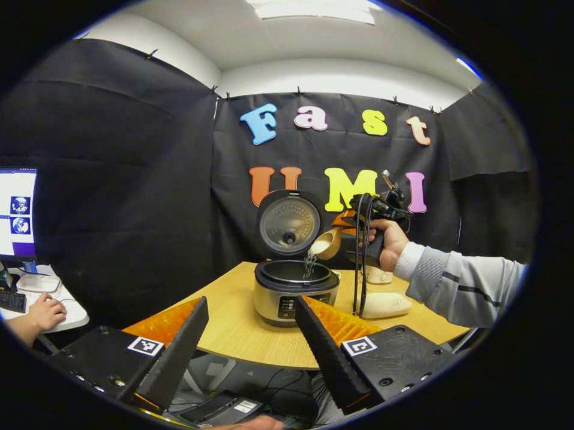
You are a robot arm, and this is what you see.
please estimate depth for the spot at pixel column 329, row 260
1) 2352 mm 2) 1111 mm
2
Distance of the spot at pixel column 316, row 248 from camera < 230 mm?
1) No 2) Yes
1
Could you estimate how far the spot at pixel column 378, row 160 is from the camera?
1) 2528 mm 2) 1155 mm
2
